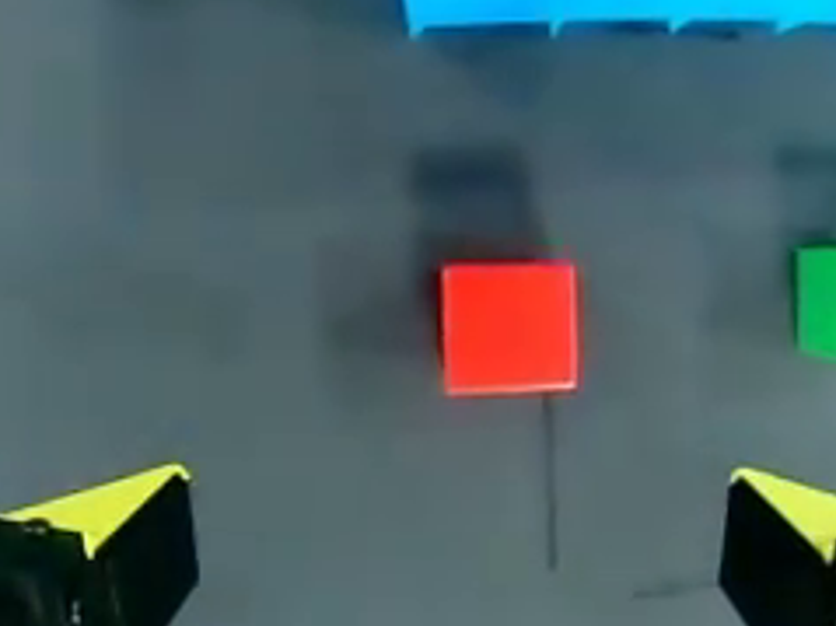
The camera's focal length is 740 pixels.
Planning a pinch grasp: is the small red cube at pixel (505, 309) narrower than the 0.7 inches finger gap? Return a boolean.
false
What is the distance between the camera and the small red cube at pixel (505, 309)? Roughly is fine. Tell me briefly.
The camera sees the small red cube at pixel (505, 309) at a depth of 6 inches.
